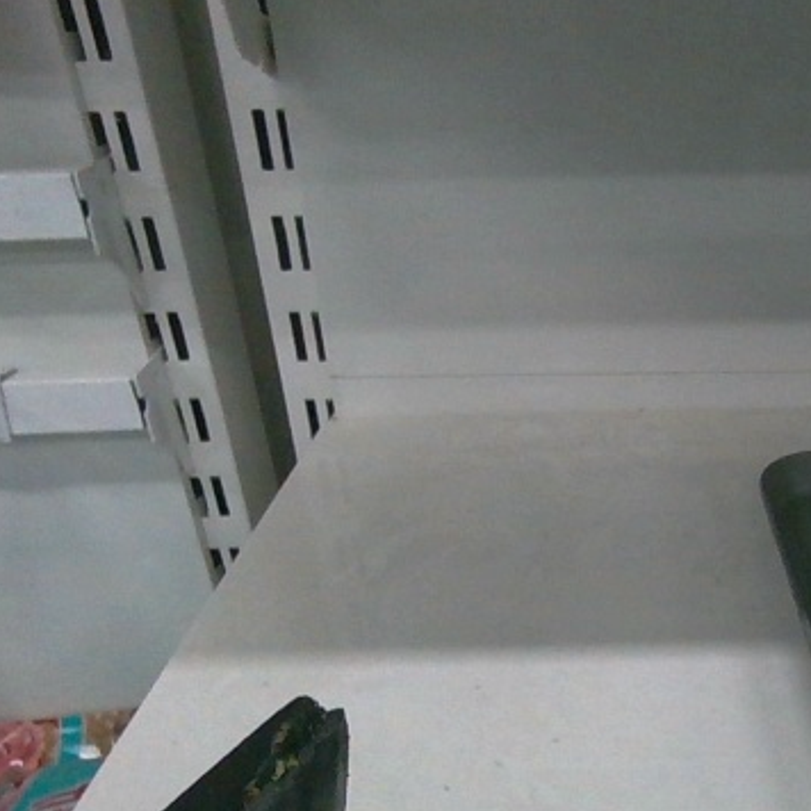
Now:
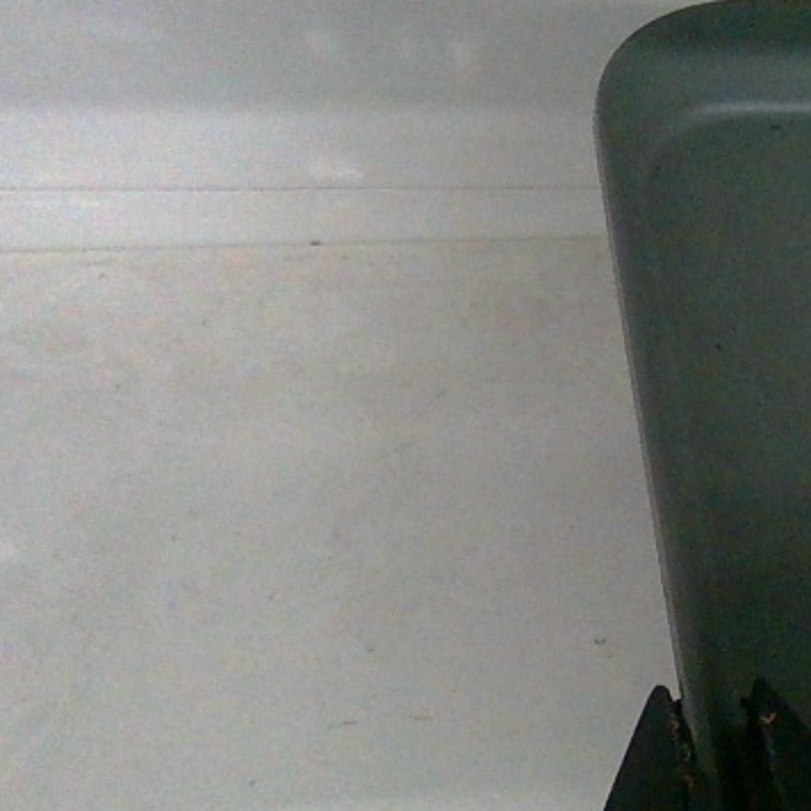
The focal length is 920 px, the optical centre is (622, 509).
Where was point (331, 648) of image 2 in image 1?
[699, 576]
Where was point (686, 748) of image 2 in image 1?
on the gripper
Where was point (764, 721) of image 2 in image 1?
on the gripper
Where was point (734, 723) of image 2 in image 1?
on the gripper
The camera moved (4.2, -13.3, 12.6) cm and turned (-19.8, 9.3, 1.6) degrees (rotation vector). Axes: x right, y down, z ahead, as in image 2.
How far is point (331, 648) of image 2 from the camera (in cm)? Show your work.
Same point in image 1: (699, 576)
Lens distortion: small
With the camera's turn undone = (699, 576) rotated by (19.8, -9.3, -1.6) degrees = (545, 251)
Disparity in y = 251 − 648 = -397 px
Pixels from centre = 251 − 509 = -258 px
Depth = (focal length × move down − pixels from centre × move ahead) ÷ disparity = (920 × (-13.3) − (-258) × 12.6) ÷ (-397) = (-12236 − (-3250.8)) ÷ (-397) = -8985.2 ÷ (-397) = 22.6 cm
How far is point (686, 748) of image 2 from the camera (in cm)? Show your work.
Same point in image 1: it moves with the camera, so can't triangulate
Estimated depth ≈ 8.6 cm
